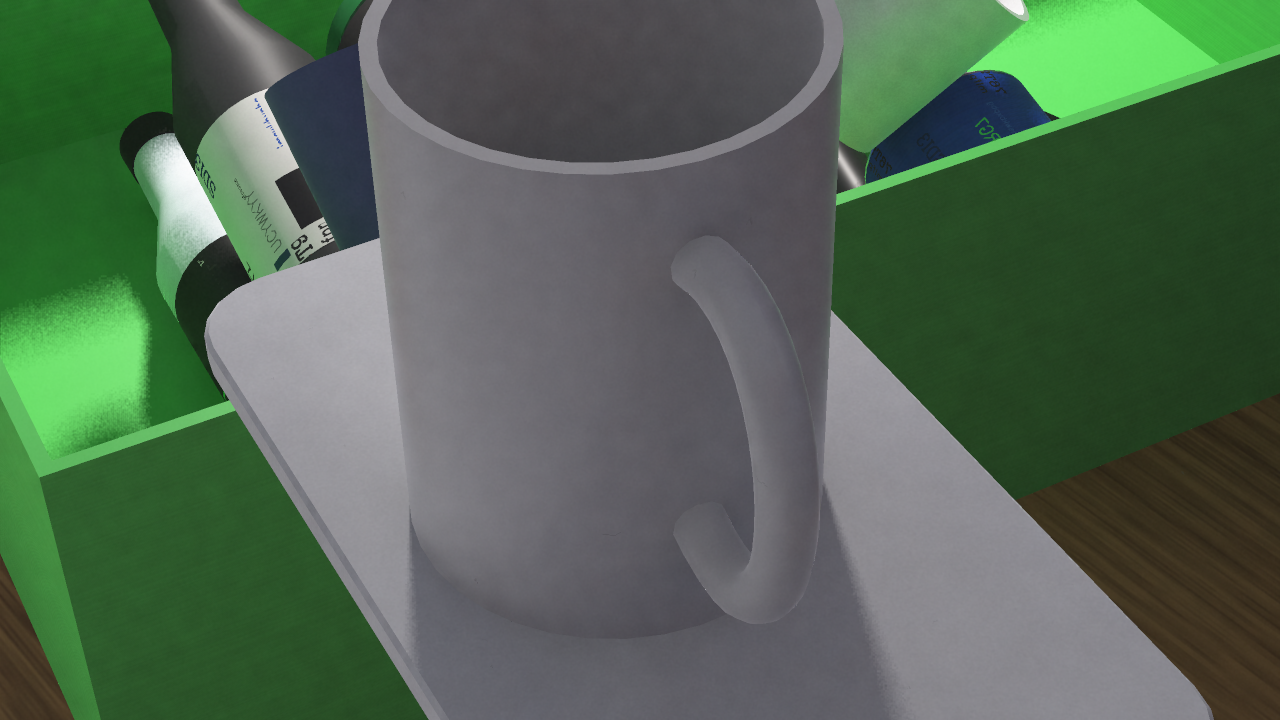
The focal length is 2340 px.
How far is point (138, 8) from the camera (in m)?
1.04
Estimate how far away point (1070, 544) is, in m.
0.86
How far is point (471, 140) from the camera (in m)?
0.42
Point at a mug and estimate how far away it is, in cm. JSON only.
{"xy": [608, 298], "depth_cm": 36.1}
